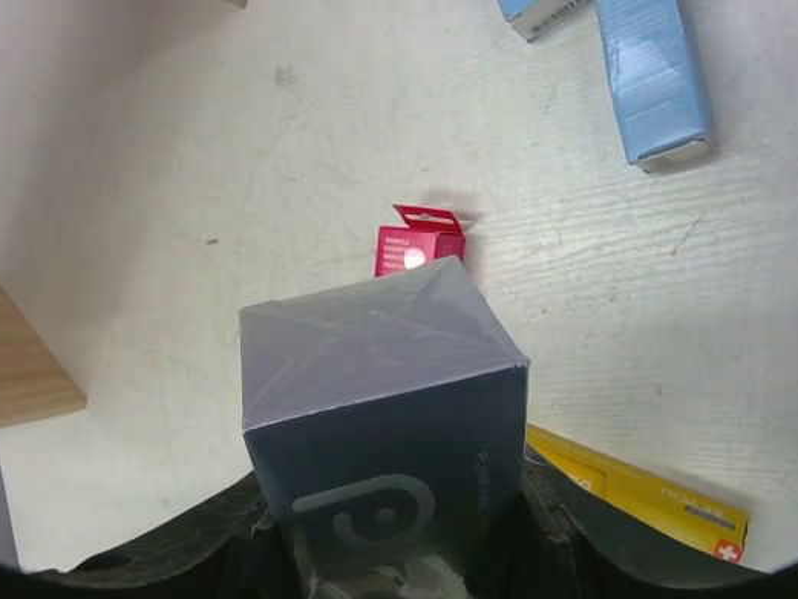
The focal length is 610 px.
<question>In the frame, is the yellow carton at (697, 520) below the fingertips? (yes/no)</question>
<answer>yes</answer>
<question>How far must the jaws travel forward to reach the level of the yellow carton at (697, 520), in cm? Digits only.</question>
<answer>4.1</answer>
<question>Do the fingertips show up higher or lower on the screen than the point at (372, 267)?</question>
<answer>lower</answer>
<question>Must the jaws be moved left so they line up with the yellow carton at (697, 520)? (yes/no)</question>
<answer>no</answer>
